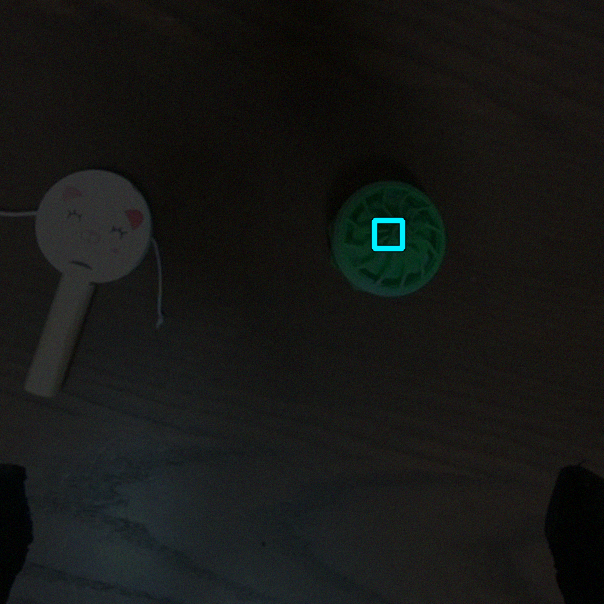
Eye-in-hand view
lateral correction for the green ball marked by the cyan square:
right
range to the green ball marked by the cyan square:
0.24 metres
